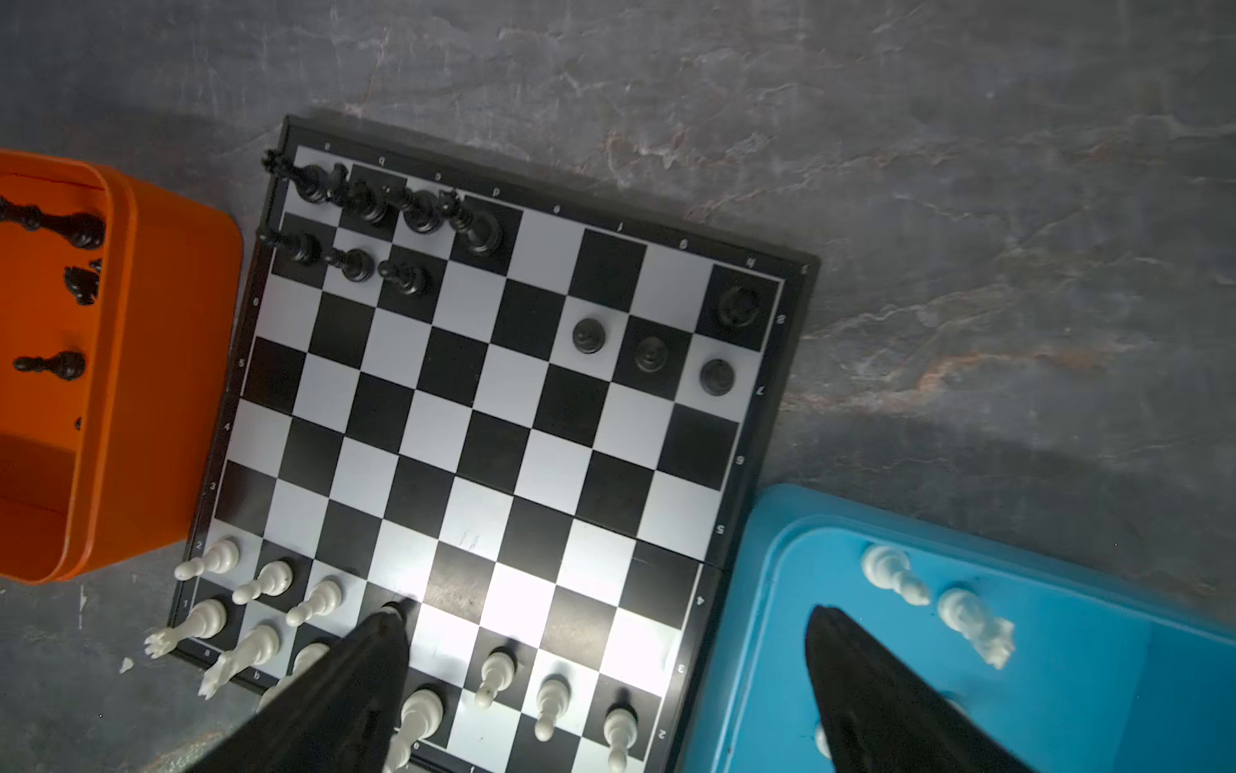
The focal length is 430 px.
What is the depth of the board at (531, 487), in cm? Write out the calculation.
Physical size: about 27.5 cm
Endpoints: (223, 403), (735, 543)
Size in pixels = sqrt((735 - 223)^2 + (543 - 403)^2) = 531 px
Distance = focal length * physical size / size in pixels = 430 * 27.5 / 531 = 22.3 cm
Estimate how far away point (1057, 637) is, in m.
0.20
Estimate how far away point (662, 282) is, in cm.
20.4
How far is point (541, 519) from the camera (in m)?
0.21
